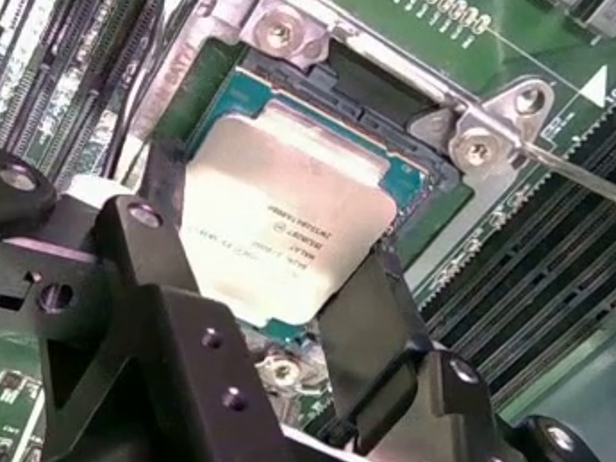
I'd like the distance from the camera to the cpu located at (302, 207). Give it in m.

0.143 meters.

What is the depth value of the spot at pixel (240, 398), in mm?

77 millimeters.

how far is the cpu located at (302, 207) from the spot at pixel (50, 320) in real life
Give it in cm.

5.9 centimeters.

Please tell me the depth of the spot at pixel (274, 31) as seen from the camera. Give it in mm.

129 millimeters.

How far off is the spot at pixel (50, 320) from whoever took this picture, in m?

0.101 meters.

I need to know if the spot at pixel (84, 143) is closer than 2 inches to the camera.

Nope.

